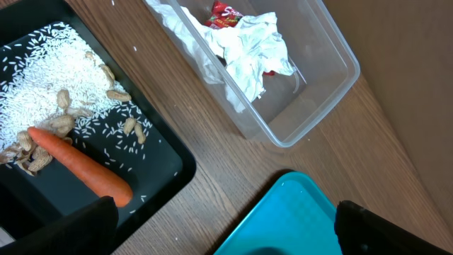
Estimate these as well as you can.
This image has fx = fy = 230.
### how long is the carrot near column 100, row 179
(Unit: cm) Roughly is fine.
It's about 14cm long.

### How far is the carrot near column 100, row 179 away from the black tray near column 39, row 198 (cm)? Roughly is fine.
Roughly 7cm in a straight line.

